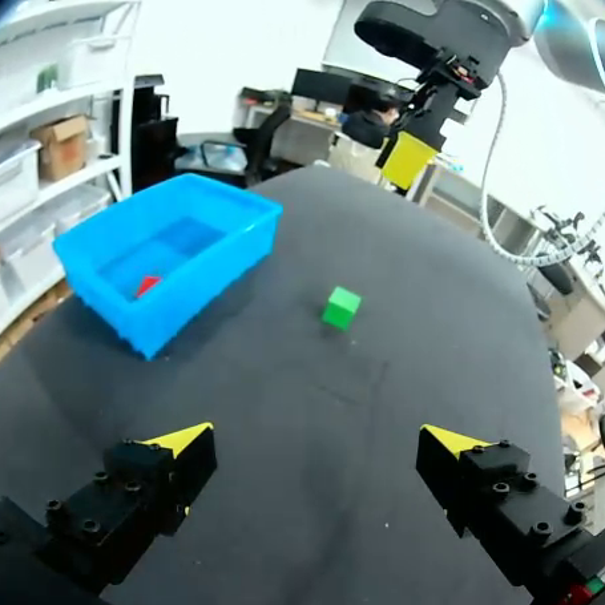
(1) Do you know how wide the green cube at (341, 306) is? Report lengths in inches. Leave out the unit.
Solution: 1.3
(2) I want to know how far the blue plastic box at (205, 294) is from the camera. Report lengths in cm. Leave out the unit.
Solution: 26.5
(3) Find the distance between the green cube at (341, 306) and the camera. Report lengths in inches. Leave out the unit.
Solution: 11.4
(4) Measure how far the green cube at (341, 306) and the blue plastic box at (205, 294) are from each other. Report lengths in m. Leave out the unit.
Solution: 0.139
